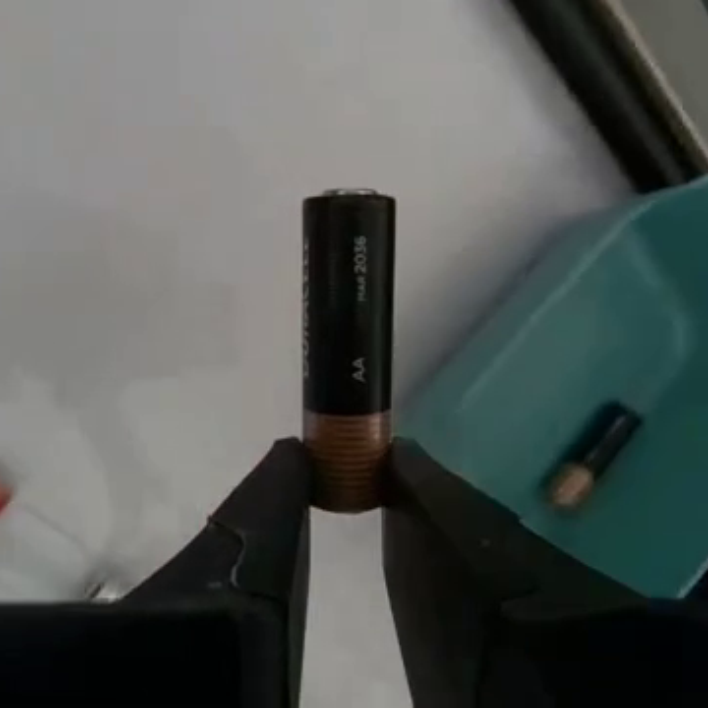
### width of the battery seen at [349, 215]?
1.4 cm.

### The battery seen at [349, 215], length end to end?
5.1 cm.

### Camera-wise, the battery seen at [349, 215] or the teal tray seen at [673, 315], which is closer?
The battery.

